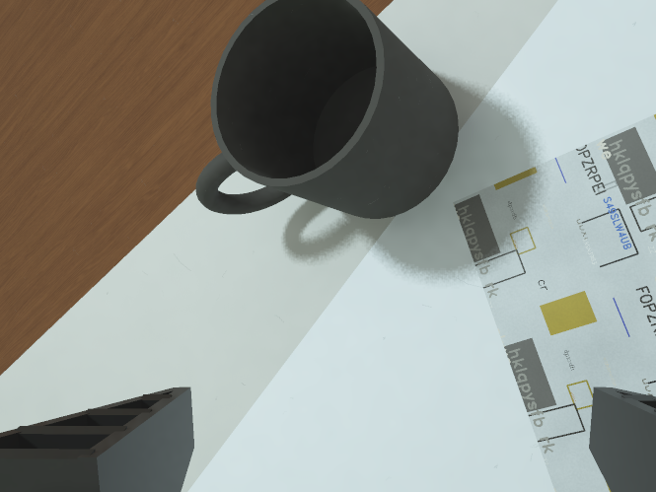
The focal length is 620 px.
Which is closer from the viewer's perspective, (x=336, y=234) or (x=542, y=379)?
(x=542, y=379)

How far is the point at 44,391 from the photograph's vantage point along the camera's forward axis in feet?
1.34

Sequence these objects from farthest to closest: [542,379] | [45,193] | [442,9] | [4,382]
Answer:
[45,193] → [4,382] → [442,9] → [542,379]

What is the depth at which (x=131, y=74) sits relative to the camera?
1.62 metres

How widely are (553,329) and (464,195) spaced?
2.74 inches

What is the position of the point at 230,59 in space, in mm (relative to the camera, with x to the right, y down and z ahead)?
(-40, -77, 254)

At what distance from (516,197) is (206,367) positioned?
0.620ft

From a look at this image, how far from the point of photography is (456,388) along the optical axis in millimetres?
269

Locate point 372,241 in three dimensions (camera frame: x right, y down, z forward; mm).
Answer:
(22, -2, 299)

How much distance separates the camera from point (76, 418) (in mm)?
110

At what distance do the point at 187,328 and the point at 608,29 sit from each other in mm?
258

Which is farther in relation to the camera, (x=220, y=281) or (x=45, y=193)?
(x=45, y=193)

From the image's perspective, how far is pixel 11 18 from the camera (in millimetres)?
1936

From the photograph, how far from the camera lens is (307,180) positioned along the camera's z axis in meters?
0.23

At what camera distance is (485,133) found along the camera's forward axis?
27.6 cm

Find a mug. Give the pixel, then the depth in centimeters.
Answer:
(316,105), 31.2 centimeters

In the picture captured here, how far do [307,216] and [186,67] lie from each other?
1312mm

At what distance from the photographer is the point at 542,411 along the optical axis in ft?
0.82
